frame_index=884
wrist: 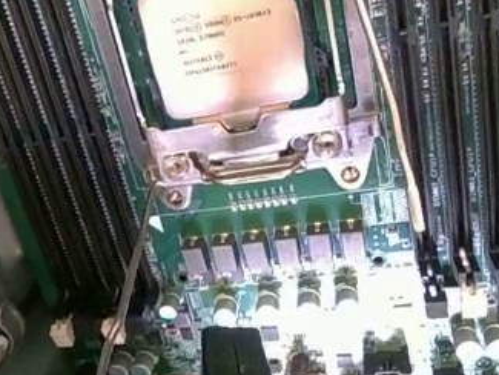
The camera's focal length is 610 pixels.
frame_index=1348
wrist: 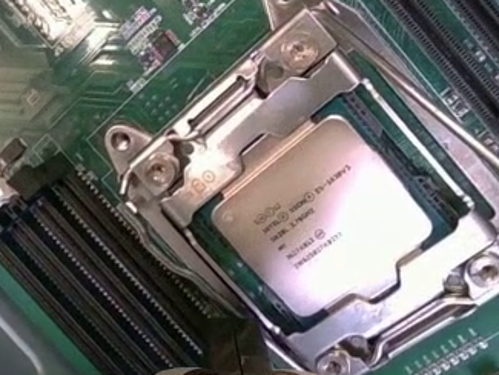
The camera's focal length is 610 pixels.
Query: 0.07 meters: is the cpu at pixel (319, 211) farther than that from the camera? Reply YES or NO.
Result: YES
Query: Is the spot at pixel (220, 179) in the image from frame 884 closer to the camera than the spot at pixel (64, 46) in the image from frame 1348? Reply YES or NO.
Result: NO
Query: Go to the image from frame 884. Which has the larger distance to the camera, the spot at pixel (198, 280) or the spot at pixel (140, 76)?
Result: spot at pixel (198, 280)
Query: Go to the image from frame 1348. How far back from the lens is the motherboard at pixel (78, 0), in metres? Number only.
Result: 0.152
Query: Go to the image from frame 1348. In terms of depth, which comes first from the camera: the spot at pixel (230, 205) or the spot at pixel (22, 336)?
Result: spot at pixel (230, 205)
